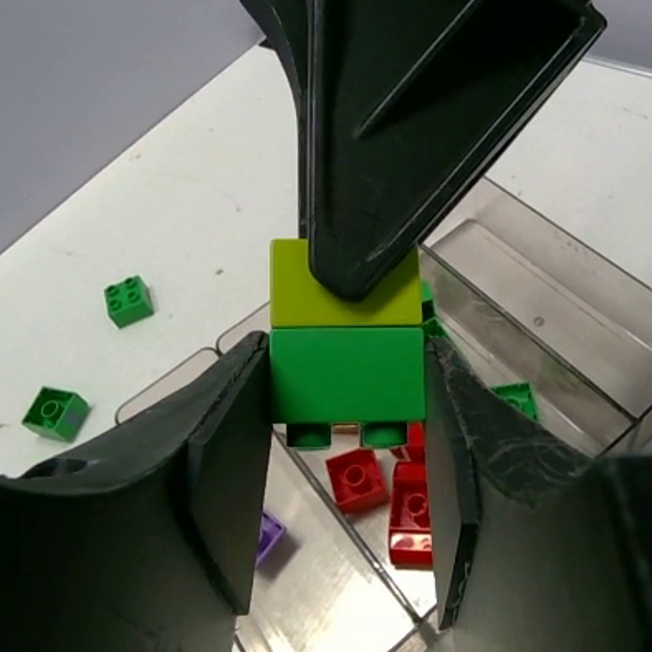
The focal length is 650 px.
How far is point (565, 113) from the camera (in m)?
0.61
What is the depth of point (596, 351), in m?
0.46
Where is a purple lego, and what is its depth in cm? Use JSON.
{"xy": [273, 528], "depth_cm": 40.3}
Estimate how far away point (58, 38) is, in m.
0.59
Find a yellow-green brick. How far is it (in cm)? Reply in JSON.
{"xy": [303, 303], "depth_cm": 13.4}
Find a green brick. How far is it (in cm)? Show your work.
Location: (57, 416)
Opposite edges: (33, 402), (82, 426)
Size in the image = sqrt((82 - 33)^2 + (426 - 402)^2) = 55 px
True size: about 4.1 cm
Depth = focal length * true size / size in the image = 650 * 4.1 / 55 = 48.5 cm
